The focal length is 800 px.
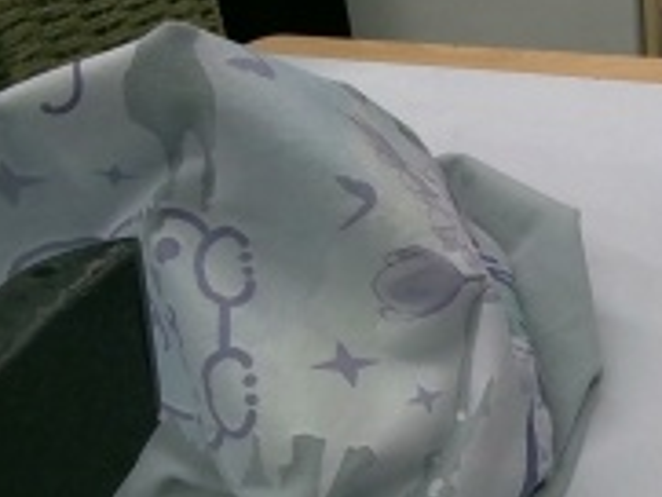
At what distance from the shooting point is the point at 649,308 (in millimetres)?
286

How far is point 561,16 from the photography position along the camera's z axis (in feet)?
5.30

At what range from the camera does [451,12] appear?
1.77 metres

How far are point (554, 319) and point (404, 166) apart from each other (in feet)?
0.29

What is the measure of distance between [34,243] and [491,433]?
120 mm

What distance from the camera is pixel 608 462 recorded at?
0.23 m

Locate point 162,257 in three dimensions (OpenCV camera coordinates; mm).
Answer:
(-40, 2, 204)

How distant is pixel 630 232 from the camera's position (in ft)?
1.08

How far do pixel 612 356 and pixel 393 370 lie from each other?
0.11m

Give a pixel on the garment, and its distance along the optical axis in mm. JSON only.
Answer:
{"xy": [298, 323], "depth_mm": 202}

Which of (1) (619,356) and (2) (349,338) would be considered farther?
(1) (619,356)

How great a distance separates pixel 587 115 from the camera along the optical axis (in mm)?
441

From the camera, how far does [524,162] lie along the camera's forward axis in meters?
0.41

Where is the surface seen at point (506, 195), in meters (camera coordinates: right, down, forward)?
(0.064, -0.019, 0.282)

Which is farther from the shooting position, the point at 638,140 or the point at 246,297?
the point at 638,140

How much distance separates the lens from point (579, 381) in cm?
25.1

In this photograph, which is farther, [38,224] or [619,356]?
[619,356]

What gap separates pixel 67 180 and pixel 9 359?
135mm
